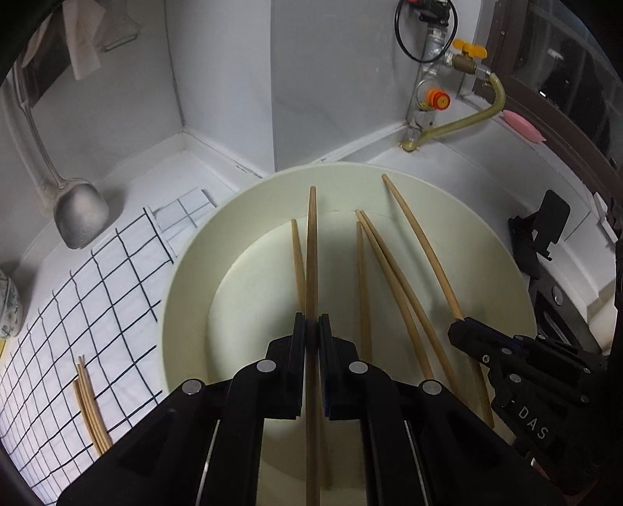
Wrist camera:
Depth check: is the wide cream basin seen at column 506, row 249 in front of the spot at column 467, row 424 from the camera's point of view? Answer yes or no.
No.
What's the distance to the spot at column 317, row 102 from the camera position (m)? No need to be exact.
0.21
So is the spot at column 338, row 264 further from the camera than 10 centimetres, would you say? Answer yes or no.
Yes.
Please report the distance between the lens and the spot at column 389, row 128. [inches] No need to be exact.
14
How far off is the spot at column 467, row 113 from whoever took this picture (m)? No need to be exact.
0.28
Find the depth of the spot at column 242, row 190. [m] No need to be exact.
0.18
